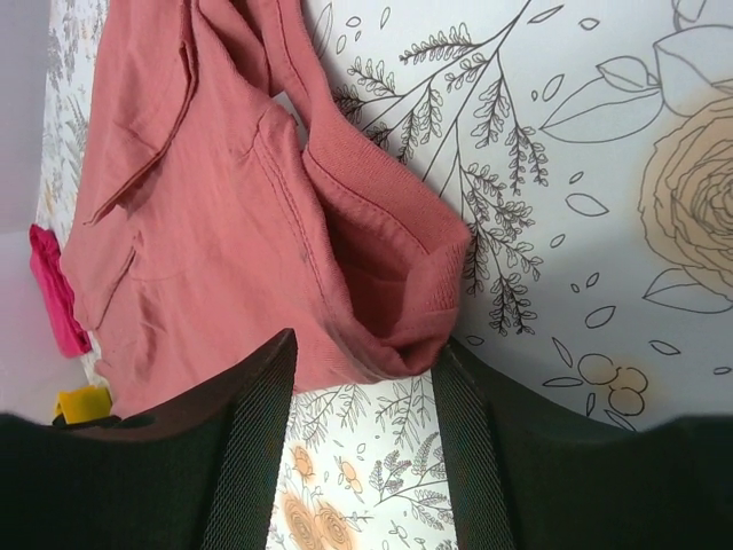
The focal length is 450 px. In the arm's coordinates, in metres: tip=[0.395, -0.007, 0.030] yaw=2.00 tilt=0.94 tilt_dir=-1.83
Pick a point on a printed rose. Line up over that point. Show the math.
Printed rose: pixel (685, 205)
Spot straight below the gripper: (362, 337)
Gap right in the image ≈ 0.077 m
Gap up in the image ≈ 0.051 m
Image right, in the arm's axes = (cos(yaw), sin(yaw)) = (cos(2.00), sin(2.00)) = (-0.416, 0.909)
Image up, in the arm's axes = (-sin(yaw), cos(yaw)) = (-0.909, -0.416)
Move = gap right * image right + gap up * image up = 0.077 * (-0.416, 0.909) + 0.051 * (-0.909, -0.416) = (-0.078, 0.049) m
New position = tip + move = (0.395, -0.007) + (-0.078, 0.049) = (0.317, 0.042) m
Length of the move = sqrt((-0.078)^2 + 0.049^2) = 0.092 m
Already lined up (within 0.02 m)? 0.092 >= 0.02, so no
